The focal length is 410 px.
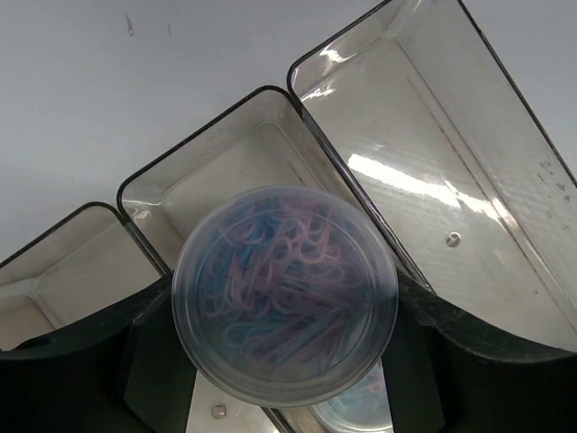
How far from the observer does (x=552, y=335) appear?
0.724 feet

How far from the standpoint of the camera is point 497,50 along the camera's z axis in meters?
0.219

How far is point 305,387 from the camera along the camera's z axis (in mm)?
107

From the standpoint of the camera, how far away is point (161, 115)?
21.1 cm

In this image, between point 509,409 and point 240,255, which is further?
point 240,255

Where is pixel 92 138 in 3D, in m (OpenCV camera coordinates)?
(-0.099, -0.039, 0.210)

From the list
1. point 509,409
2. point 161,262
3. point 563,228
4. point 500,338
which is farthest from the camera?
point 563,228

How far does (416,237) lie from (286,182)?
0.075 m

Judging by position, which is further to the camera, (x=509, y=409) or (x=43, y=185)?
(x=43, y=185)

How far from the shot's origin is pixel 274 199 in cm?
11.0

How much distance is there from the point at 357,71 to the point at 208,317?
159 mm

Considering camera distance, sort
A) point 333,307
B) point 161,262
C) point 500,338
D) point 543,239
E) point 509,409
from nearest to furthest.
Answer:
point 509,409, point 500,338, point 333,307, point 161,262, point 543,239

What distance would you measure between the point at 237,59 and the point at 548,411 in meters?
0.205

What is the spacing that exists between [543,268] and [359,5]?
0.175m

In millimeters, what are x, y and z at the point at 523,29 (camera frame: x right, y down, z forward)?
(130, -104, 219)

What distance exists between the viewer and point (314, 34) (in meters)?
0.214

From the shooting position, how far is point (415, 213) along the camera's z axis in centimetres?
21.7

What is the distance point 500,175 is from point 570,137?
53mm

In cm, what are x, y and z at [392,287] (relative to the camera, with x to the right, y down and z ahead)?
(2.8, 1.9, 10.9)

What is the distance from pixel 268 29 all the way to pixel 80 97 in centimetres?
10.1

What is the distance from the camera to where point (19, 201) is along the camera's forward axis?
20.9 cm

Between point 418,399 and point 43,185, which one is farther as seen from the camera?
point 43,185

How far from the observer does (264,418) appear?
0.711 ft
